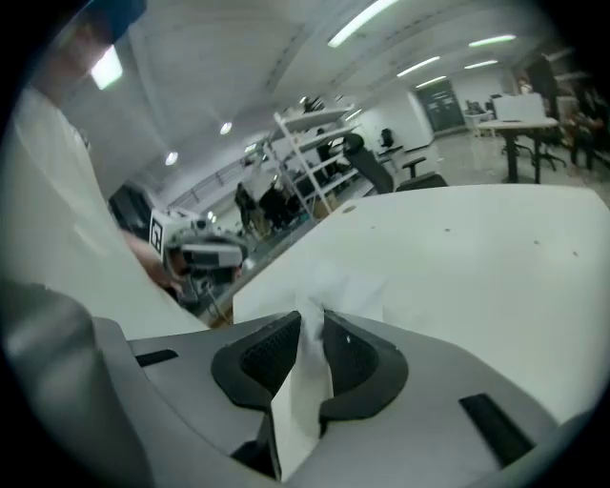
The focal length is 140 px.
What's the z-distance of the spot at pixel (359, 179) from the camera, in m?
Answer: 3.6 metres
Say which is nearer to the lens: the spot at pixel (398, 279) or the spot at pixel (405, 308).
Answer: the spot at pixel (405, 308)
Give me the depth of the spot at pixel (391, 168). In m, please.
Answer: 3.7 metres
For the log: distance between the spot at pixel (391, 168) and the spot at pixel (405, 308), in m?
Answer: 4.9 metres
